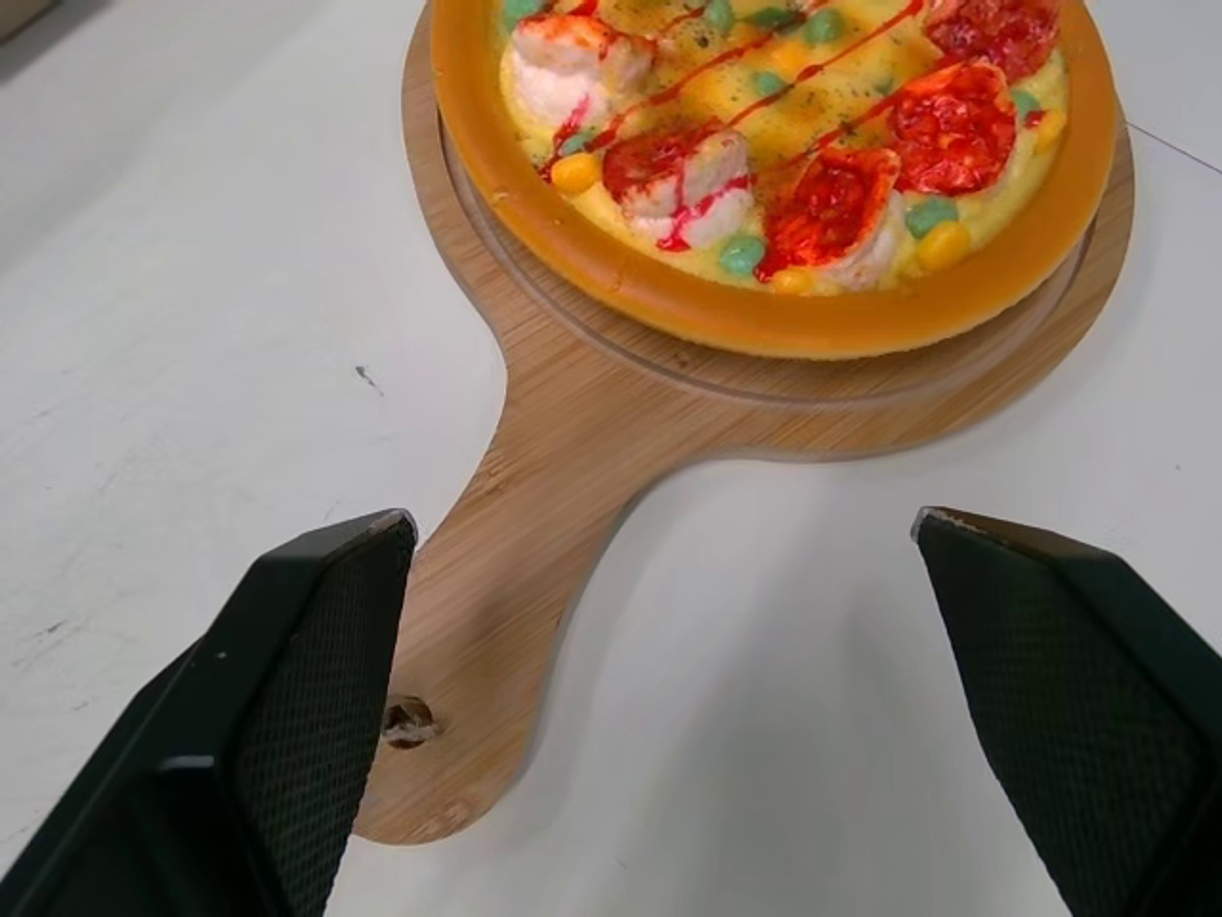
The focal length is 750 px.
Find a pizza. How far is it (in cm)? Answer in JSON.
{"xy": [812, 148], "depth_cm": 16.5}
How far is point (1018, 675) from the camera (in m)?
0.080
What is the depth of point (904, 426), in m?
0.165
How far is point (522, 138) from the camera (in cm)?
16.7
